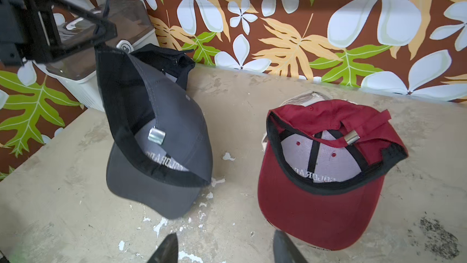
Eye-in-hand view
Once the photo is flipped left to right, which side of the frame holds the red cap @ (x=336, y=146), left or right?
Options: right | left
left
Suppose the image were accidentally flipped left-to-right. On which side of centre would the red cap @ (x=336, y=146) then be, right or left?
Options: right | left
left
